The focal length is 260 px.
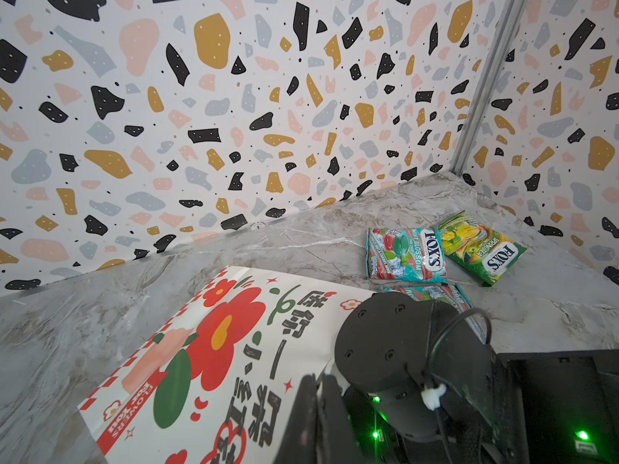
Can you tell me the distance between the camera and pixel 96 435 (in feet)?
0.69

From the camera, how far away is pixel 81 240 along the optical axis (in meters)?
0.52

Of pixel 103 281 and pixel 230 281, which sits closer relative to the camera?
pixel 230 281

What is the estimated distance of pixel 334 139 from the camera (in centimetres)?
59.9

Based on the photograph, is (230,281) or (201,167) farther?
(201,167)

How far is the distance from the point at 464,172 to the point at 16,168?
98.8cm

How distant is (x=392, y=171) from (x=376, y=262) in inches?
13.07

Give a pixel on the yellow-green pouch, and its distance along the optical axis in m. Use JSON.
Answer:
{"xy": [478, 246], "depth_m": 0.492}

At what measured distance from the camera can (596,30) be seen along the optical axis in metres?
0.47

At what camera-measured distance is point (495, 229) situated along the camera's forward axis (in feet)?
1.87

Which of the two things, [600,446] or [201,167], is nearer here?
[600,446]

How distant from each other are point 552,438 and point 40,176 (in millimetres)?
657

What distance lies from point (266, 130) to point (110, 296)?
411 mm

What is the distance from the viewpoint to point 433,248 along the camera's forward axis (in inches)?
18.96

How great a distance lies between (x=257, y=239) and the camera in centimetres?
58.0

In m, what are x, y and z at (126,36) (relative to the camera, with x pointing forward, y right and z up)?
(0.388, -0.252, 0.253)

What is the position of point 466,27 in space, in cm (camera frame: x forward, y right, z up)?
(56.1, 33.8, 40.8)

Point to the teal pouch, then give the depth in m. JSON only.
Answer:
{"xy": [406, 255], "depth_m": 0.476}

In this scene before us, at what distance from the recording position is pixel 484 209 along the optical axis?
0.62m
